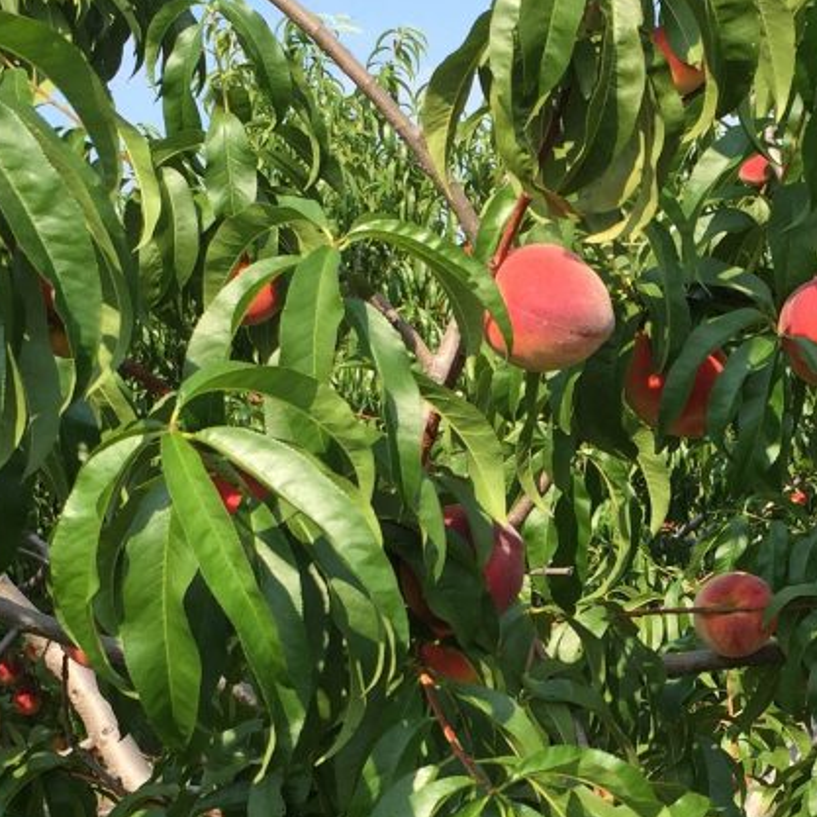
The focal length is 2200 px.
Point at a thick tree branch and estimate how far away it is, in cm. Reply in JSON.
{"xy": [294, 14], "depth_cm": 147.9}
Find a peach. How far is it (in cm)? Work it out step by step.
Pixel: (551, 308)
Endpoints: (539, 243), (561, 367)
Apparent size = sqrt((561 - 539)^2 + (367 - 243)^2) = 126 px
Real size: about 7.6 cm
Depth = focal length * real size / apparent size = 2200 * 7.6 / 126 = 132.7 cm
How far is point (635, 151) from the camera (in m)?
1.230
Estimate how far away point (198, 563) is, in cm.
104.6
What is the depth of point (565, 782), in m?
1.245
